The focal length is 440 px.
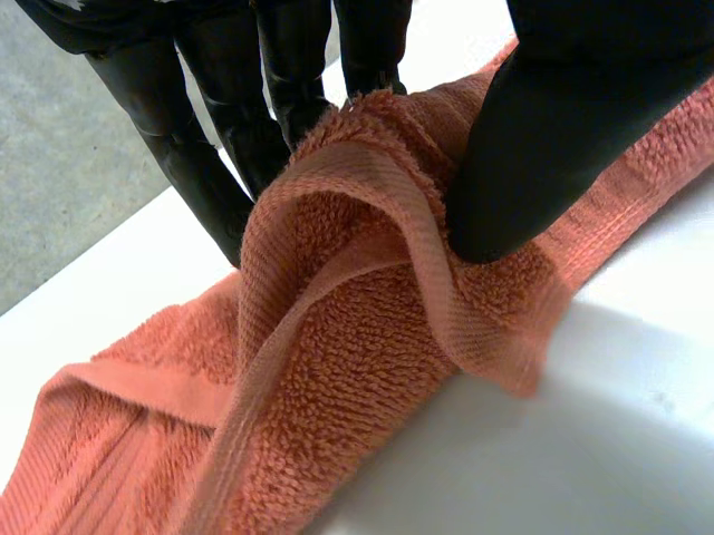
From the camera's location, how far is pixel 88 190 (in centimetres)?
53.6

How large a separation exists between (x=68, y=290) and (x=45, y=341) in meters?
0.089

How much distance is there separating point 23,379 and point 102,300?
8.8cm

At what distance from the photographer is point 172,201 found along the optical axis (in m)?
0.534

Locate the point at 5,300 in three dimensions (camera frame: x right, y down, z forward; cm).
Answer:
(-41.5, 3.4, 51.0)

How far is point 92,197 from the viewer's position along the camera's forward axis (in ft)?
1.771

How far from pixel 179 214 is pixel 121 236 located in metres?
0.090

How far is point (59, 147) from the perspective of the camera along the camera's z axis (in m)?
0.510

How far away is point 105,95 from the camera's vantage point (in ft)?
1.717

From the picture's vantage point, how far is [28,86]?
1.576 feet

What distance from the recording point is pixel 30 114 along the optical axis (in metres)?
0.487

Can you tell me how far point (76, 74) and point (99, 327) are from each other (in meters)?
0.323

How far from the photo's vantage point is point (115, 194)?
1.819 feet

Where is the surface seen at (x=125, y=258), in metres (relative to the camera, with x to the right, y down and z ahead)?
(-0.248, -0.014, 0.465)

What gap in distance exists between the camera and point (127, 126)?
0.544 m

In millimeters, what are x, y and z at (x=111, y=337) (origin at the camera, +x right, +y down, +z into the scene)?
(-200, 54, 353)

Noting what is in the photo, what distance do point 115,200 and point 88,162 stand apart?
53 millimetres
